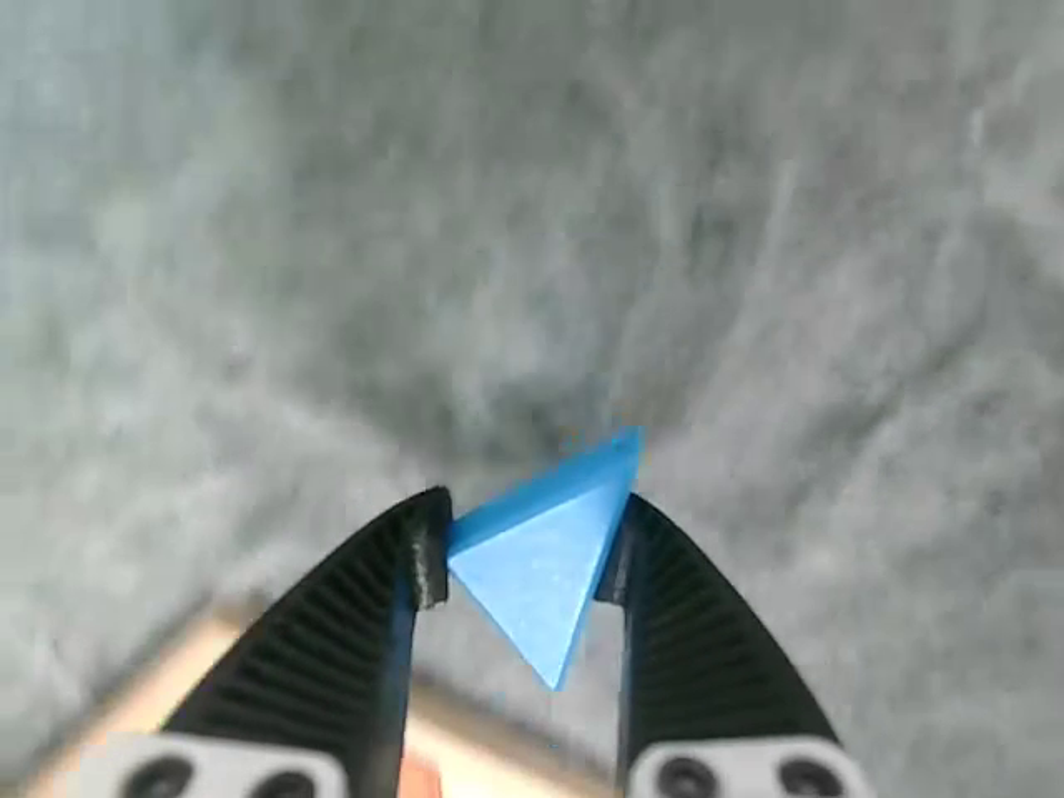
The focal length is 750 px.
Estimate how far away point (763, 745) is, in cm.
7.7
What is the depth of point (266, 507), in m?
0.139
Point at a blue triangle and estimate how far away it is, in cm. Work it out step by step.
Position in the image: (542, 566)
Endpoints: (470, 514), (606, 562)
Size in pixels = √((606 - 470)² + (562 - 514)²) = 144 px
Actual size ≈ 2.2 cm
Depth = focal length × actual size / size in pixels = 750 × 2.2 / 144 = 11.5 cm
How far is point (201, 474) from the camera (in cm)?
13.4
